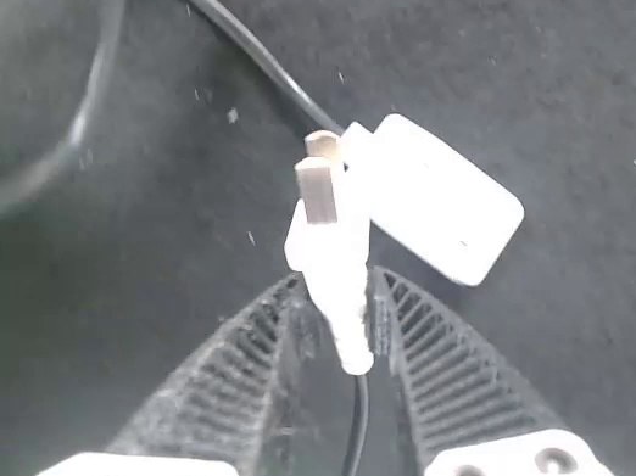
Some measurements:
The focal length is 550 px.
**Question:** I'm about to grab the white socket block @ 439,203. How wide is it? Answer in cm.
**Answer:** 3.2cm

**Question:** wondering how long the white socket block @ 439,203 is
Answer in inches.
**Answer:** 2.0in

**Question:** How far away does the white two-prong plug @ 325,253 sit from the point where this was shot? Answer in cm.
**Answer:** 11.3cm

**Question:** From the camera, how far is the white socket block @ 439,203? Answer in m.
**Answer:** 0.162m

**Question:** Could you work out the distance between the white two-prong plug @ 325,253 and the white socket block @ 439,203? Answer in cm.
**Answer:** 5.8cm

